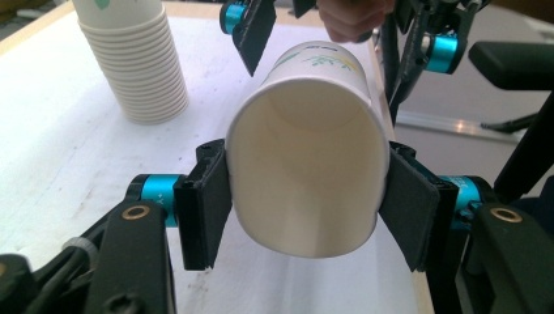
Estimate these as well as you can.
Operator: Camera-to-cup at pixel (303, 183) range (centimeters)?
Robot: About 12.8 cm.
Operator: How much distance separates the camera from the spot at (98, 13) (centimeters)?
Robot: About 21.9 cm.
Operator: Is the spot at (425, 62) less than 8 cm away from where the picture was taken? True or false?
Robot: False.
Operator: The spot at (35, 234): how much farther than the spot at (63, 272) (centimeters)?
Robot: About 15.5 cm.
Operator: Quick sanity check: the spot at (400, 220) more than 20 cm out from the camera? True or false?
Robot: False.
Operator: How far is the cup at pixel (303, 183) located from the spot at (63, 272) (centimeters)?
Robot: About 9.0 cm.
